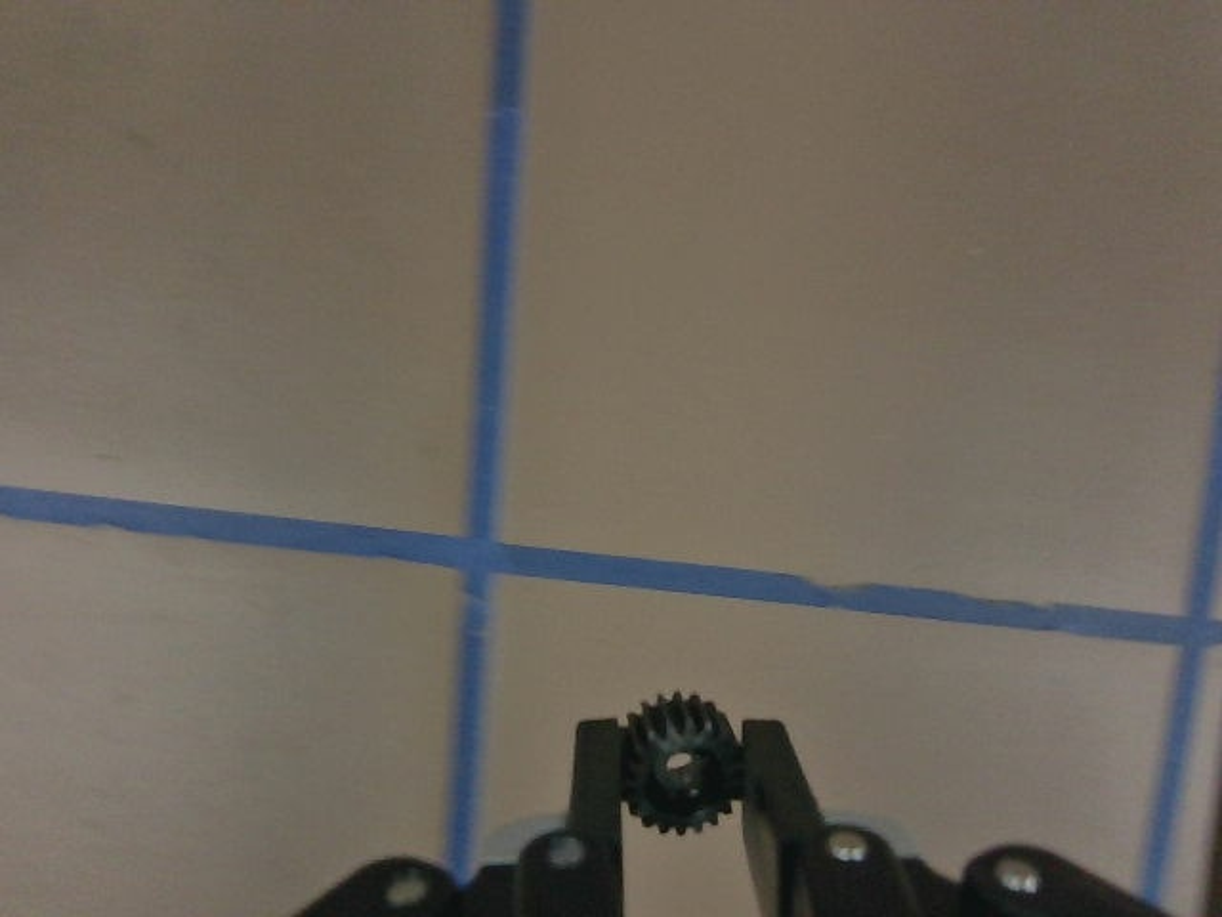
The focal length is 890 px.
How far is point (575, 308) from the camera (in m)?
0.287
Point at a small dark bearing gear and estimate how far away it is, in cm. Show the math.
Pixel: (680, 746)
Opposite edges: (678, 831), (688, 698)
Size in the image = sqrt((688 - 678)**2 + (831 - 698)**2) = 133 px
Actual size ~ 2.2 cm
Distance from the camera = focal length * actual size / size in the image = 890 * 2.2 / 133 = 14.7 cm
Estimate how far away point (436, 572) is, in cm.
29.7
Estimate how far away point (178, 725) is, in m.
0.303
